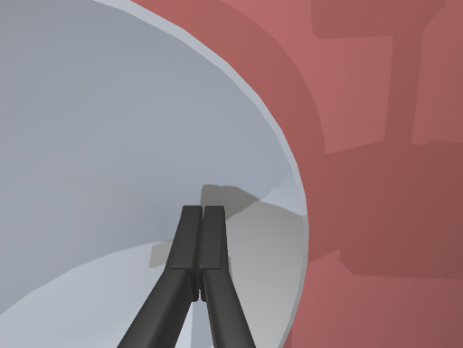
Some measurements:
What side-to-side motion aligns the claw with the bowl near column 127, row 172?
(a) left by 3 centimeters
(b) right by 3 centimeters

(a) left by 3 centimeters

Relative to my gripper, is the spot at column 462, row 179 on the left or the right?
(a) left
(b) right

(b) right

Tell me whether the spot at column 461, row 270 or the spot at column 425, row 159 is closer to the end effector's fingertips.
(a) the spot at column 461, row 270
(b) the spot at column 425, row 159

(b) the spot at column 425, row 159

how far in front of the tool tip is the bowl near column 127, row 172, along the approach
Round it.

1 centimeter

